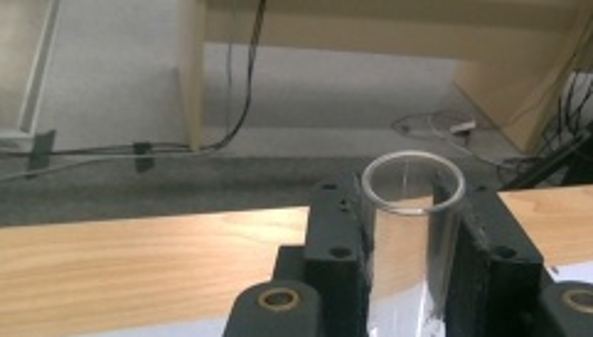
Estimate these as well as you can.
The z-distance from the camera to the tube at (x=409, y=286) is 0.09 m.
The camera is separated from point (x=72, y=161) by 1.49 m.
In camera coordinates, point (x=370, y=97) has a depth of 2.08 m.
Point (x=586, y=301) has a depth from the camera of 0.07 m.
The camera is separated from point (x=495, y=114) by 2.01 m.
Seen from the camera, point (x=279, y=188) lies at a depth of 1.51 m.
